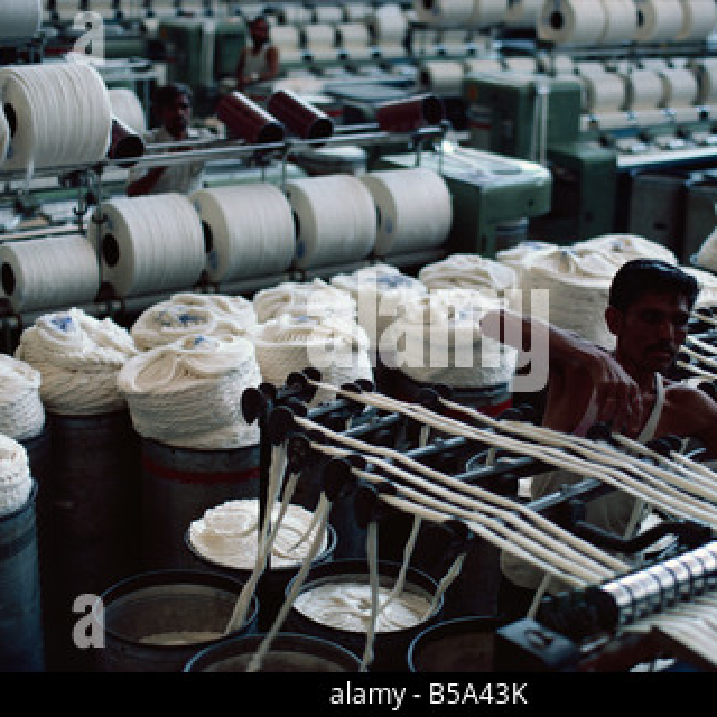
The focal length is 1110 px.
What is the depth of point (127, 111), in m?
6.78
